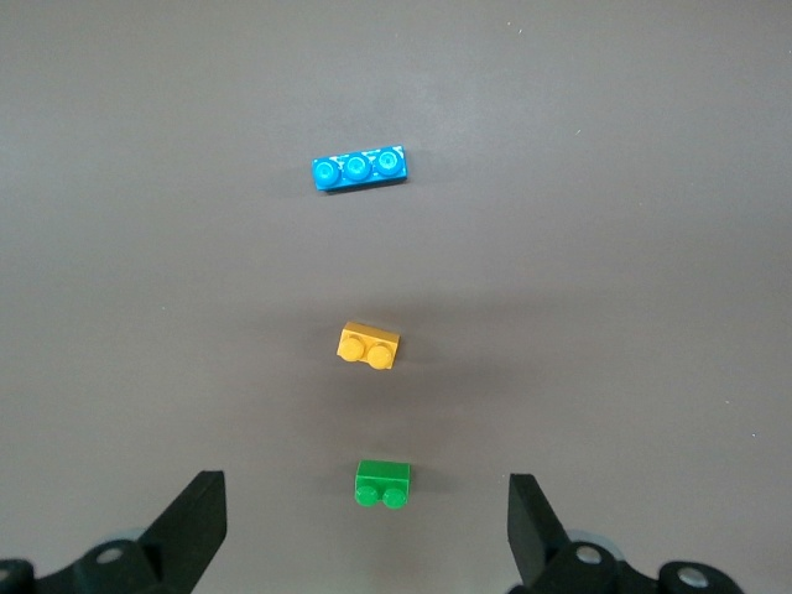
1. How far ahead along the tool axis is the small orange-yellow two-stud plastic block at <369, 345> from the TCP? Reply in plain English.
The remaining forward travel before the fingers are even with the small orange-yellow two-stud plastic block at <369, 345> is 0.356 metres.
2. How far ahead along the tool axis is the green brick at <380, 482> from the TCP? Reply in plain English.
The remaining forward travel before the fingers are even with the green brick at <380, 482> is 0.380 metres.
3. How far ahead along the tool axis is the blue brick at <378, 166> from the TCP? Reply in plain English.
The remaining forward travel before the fingers are even with the blue brick at <378, 166> is 0.327 metres.
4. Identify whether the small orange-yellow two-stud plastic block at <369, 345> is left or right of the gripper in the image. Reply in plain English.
To reach the small orange-yellow two-stud plastic block at <369, 345>, the hand has to go left.
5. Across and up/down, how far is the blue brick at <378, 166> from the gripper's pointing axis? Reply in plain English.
The in-plane displacement from the gripper axis to the blue brick at <378, 166> amounts to 0.012 metres left and 0.169 metres up.
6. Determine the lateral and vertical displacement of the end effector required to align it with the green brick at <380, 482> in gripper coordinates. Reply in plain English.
In the end effector's frame, pointing the fingers straight at the green brick at <380, 482> calls for a shift of 0.013 metres left and 0.182 metres down.
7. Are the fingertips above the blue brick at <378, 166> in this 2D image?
No.
